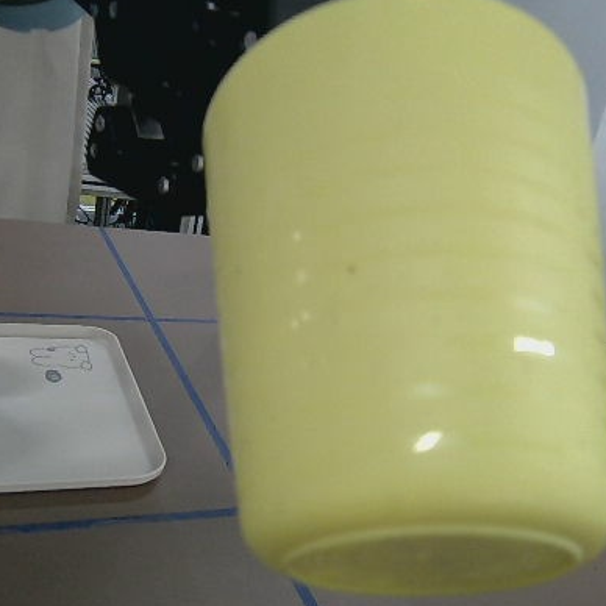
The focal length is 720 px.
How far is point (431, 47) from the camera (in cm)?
11.9
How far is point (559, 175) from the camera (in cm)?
12.5
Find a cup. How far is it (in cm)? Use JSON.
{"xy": [400, 163], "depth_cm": 11.7}
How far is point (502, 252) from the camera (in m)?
0.116
